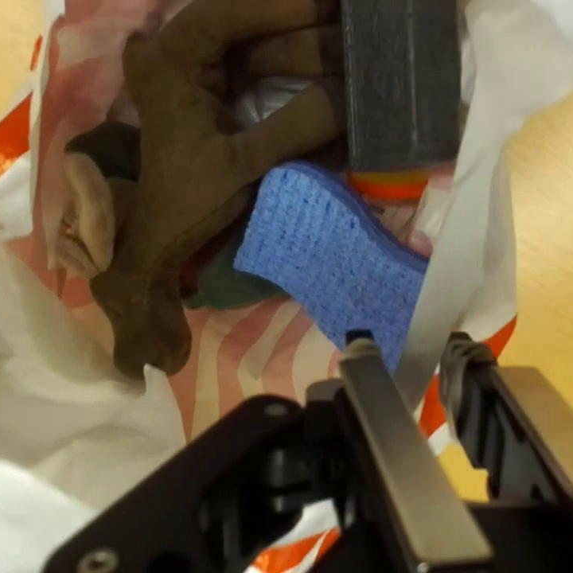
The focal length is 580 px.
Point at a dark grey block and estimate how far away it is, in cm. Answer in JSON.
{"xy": [405, 87], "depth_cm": 25.9}
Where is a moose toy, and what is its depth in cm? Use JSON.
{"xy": [181, 183], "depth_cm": 28.5}
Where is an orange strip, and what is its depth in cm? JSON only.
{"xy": [391, 186], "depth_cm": 30.2}
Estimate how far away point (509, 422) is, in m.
0.128
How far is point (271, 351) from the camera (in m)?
0.359
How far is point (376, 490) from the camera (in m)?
0.090
